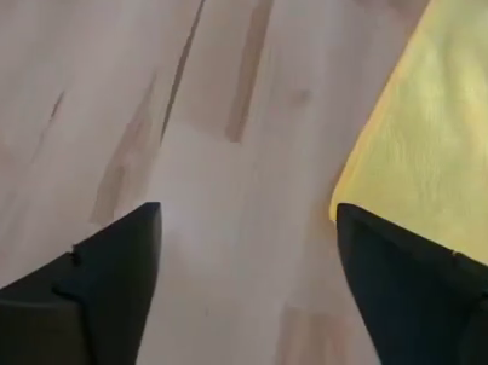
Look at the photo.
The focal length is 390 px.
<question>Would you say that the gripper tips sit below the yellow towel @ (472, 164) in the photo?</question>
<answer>Yes.</answer>
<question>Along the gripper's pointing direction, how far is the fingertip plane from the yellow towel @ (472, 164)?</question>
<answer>Approximately 16.2cm.</answer>
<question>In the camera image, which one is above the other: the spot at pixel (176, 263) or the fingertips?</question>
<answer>The fingertips.</answer>
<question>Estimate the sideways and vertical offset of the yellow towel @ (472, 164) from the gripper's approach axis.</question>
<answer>Right 17.4cm and down 4.9cm.</answer>
